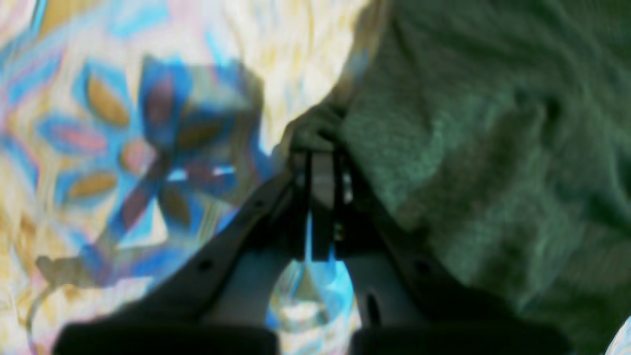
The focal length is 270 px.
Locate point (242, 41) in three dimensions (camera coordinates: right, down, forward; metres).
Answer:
(-0.027, -0.049, 0.094)

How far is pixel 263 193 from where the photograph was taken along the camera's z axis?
90 mm

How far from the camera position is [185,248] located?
114 mm

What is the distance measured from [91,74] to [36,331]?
115 millimetres

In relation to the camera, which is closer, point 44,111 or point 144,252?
point 44,111

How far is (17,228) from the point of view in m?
0.100

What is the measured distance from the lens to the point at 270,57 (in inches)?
3.80

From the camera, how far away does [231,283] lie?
0.199 ft

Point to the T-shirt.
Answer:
(468, 123)

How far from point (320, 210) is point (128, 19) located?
0.089m

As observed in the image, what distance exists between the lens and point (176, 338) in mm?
39

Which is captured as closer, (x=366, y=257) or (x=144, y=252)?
(x=366, y=257)

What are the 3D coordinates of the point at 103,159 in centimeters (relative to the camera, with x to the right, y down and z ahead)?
(-8.0, -0.8, 9.8)

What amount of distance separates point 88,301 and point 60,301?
11mm

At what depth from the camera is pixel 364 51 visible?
98 mm

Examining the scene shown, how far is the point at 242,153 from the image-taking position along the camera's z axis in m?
0.105

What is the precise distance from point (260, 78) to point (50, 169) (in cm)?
8.3
